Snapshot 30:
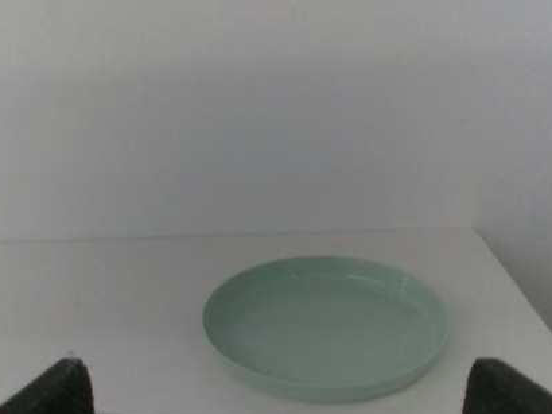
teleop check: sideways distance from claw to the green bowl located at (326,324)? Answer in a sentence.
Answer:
With respect to the gripper tips, the lateral displacement of the green bowl located at (326,324) is 5.8 cm to the right.
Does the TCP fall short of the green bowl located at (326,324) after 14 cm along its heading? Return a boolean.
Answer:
true
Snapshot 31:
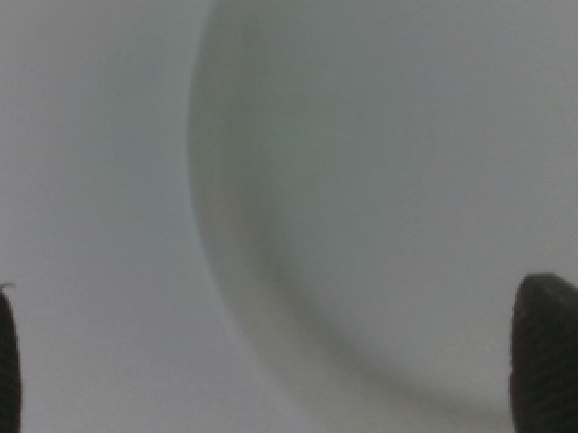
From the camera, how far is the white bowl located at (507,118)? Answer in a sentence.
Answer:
Looking through the camera, the white bowl located at (507,118) is about 22.9 cm away.
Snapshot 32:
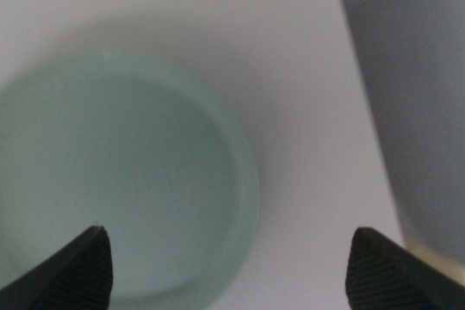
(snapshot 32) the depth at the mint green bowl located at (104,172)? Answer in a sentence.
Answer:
The scene depth at the mint green bowl located at (104,172) is 25.6 cm.
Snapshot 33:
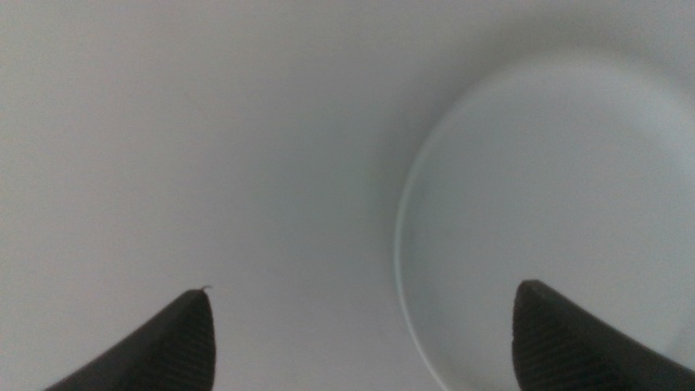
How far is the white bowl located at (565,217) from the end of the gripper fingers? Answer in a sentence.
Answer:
The white bowl located at (565,217) is located 17.7 cm from the end effector's fingertips.
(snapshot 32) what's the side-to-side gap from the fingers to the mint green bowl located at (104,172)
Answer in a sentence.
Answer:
To be in line with the mint green bowl located at (104,172), the fingertips should slide 7.5 cm to the left.
